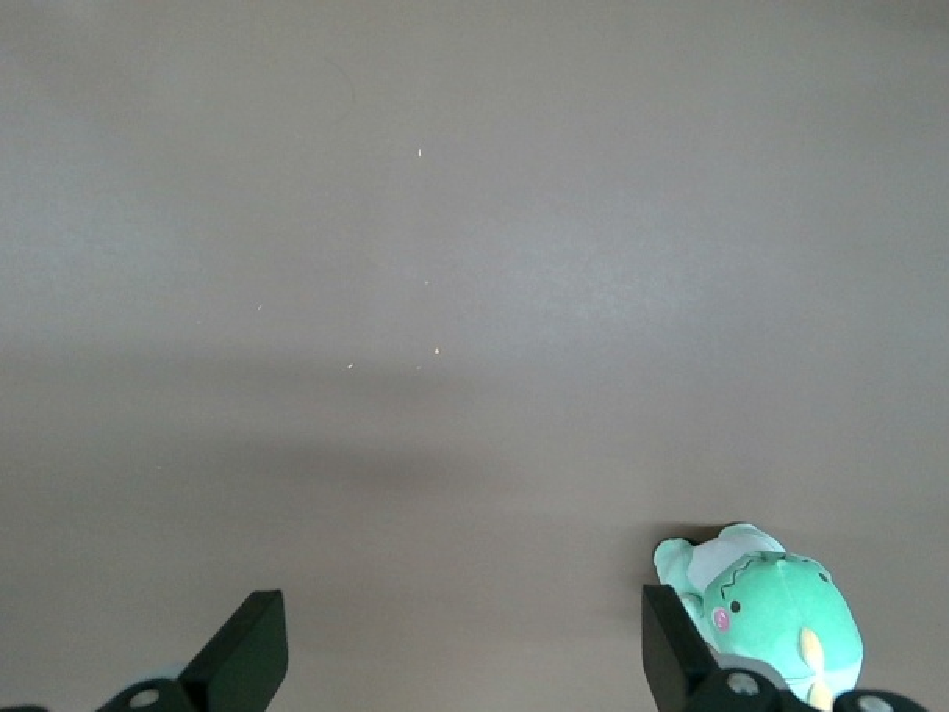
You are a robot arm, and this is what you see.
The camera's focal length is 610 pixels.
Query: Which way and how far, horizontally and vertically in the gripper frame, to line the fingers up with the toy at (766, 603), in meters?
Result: 0.194 m right / 0.123 m down
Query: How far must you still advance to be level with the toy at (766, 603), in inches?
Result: 9.3 in
